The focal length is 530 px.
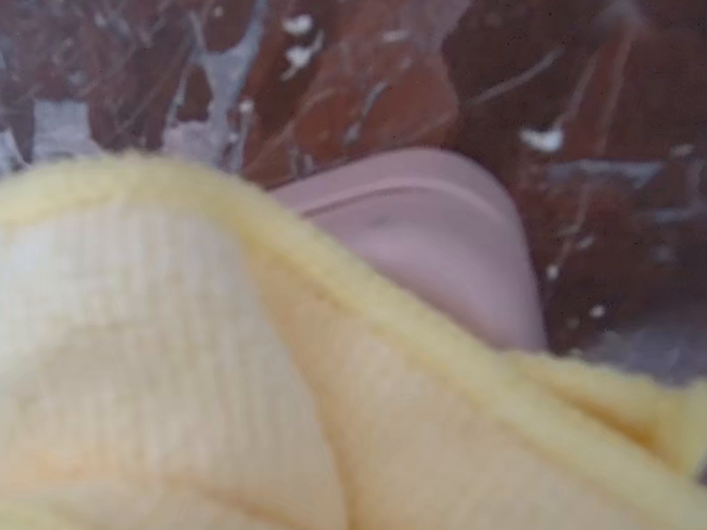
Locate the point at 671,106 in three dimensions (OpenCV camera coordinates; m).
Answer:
(0.036, -0.017, 0.075)

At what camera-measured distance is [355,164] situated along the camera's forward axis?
0.084 meters

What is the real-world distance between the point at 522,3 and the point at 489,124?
13mm

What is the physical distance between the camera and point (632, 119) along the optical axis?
0.076m

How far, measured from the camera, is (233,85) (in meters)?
0.083

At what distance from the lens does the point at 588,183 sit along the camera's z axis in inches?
3.16

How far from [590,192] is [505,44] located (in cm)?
2.2

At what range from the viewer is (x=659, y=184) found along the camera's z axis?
0.258 feet

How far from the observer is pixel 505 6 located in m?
0.073

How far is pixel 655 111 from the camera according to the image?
2.96 inches

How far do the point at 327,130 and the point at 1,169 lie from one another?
0.068 meters

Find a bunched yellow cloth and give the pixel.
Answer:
[245, 522]

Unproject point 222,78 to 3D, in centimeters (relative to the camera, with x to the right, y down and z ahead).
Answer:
(-2.1, -2.6, 8.3)

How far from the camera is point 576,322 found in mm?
89
